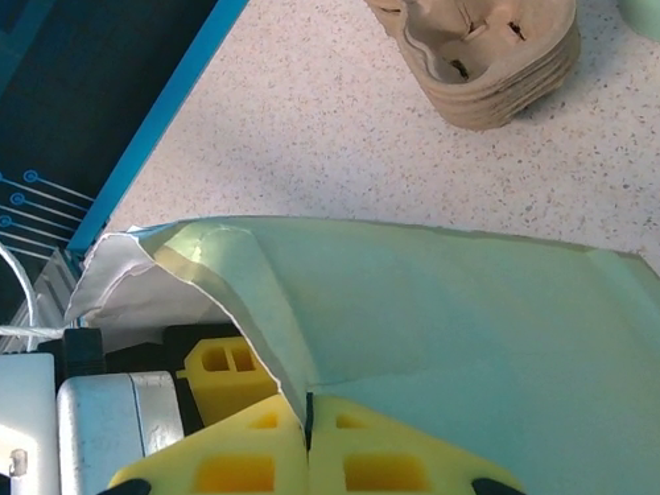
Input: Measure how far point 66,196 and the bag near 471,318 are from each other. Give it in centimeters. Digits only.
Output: 71.4
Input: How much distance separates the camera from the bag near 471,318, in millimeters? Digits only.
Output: 134
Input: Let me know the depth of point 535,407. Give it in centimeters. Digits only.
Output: 12.9
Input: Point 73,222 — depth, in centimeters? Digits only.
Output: 74.0
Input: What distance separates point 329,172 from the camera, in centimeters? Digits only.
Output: 49.9
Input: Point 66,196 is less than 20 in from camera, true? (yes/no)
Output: No.
